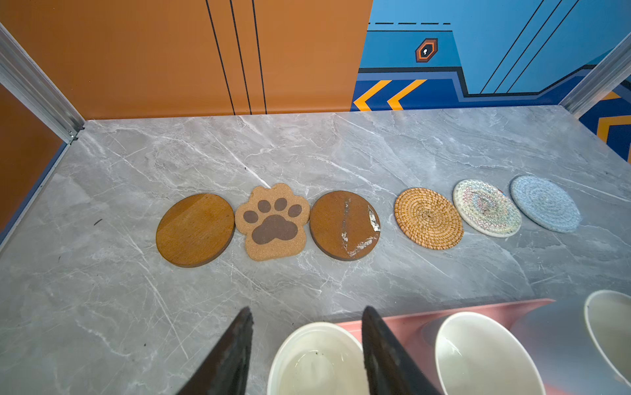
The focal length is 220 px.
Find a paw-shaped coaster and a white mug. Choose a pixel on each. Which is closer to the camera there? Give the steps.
Paw-shaped coaster: at (272, 222), depth ≈ 34.1 cm
White mug: at (317, 362), depth ≈ 24.9 cm
Compare the depths: 24.9 < 34.1
Closer: white mug
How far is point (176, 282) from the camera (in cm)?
29.6
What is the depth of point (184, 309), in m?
0.279
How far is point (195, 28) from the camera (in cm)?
38.2
